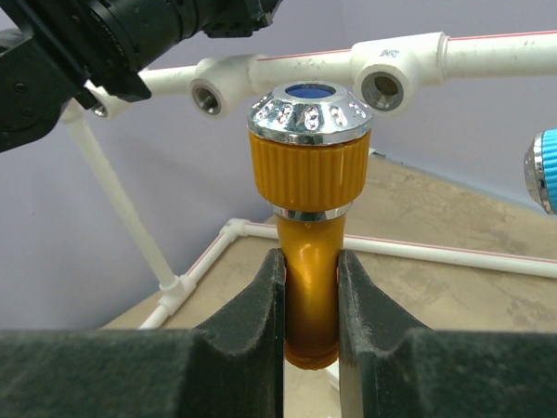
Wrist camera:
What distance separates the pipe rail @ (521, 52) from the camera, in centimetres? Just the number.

22.2

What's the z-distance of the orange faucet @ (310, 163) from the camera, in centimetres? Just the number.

11.4

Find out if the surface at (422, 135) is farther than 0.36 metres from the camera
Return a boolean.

true

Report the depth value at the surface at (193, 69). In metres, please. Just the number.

0.365

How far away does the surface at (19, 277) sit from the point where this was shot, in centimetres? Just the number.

66.0

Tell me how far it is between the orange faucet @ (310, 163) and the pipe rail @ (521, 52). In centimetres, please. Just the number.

18.8

